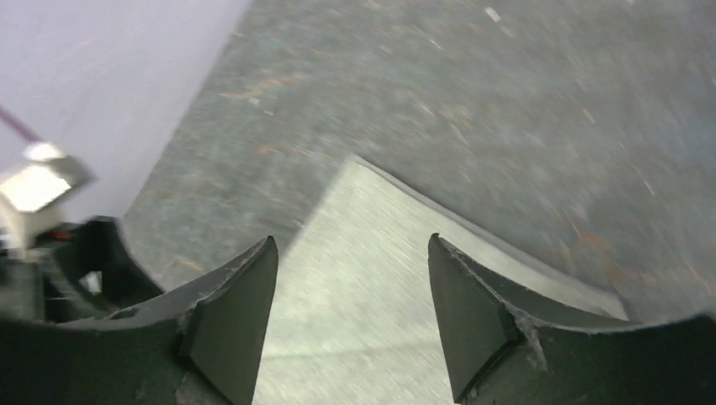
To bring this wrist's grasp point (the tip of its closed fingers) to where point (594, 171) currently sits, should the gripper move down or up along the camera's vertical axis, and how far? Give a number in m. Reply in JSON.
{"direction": "up", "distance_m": 0.038}

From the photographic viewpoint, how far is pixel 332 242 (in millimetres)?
345

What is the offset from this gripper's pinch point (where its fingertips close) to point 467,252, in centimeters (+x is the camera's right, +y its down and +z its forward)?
(8.3, 1.9, 11.7)

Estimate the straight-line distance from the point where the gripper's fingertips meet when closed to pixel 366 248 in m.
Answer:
0.173

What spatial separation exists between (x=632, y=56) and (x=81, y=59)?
27.74 inches

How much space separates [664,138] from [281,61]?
1.425 ft

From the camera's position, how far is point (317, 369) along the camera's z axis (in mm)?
307

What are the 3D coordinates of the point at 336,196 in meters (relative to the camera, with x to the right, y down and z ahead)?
(-0.020, -0.008, 0.362)

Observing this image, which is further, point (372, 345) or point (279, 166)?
point (279, 166)

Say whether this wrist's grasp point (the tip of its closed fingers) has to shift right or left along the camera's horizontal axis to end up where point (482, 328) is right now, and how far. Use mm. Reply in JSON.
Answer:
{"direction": "right", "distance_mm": 32}

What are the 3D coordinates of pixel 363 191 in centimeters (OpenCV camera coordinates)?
(0.7, -1.1, 34.5)

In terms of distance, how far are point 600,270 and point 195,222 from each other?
46.0 cm

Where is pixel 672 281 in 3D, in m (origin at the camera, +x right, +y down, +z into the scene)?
(0.174, 0.043, 0.199)

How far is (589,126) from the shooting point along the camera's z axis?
24.8 cm

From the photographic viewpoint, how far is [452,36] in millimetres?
343

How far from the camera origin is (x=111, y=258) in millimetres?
331

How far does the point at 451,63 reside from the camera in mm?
334

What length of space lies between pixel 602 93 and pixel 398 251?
0.186 meters

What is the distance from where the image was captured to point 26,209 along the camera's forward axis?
0.257 metres

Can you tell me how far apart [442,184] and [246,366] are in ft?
0.743

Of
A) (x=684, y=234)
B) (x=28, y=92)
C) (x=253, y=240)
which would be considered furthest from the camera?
(x=28, y=92)

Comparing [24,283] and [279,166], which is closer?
[24,283]

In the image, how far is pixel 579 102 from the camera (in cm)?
25.7

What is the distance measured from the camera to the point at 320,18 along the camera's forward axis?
48.2 cm

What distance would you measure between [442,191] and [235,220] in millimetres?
264

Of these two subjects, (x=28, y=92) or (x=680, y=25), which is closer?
(x=680, y=25)

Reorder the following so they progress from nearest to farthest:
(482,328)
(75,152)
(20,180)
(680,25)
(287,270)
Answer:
(482,328)
(680,25)
(20,180)
(287,270)
(75,152)
